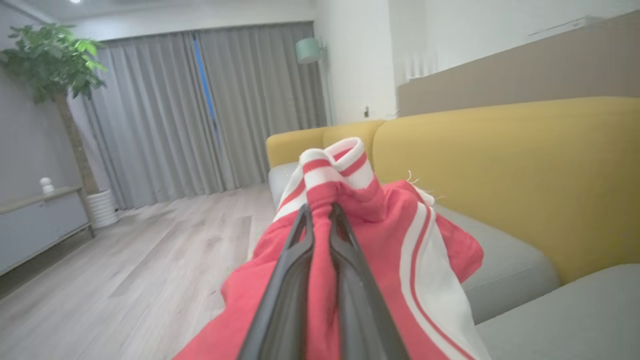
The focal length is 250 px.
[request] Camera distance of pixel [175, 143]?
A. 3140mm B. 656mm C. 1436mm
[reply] A.
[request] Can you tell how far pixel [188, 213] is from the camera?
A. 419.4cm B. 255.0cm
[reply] B.
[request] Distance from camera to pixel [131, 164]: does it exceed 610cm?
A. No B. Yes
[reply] A.
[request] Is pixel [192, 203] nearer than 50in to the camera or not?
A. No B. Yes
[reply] A.
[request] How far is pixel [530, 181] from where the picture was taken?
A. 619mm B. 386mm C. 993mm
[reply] A.
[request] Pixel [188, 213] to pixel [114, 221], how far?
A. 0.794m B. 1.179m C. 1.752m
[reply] A.
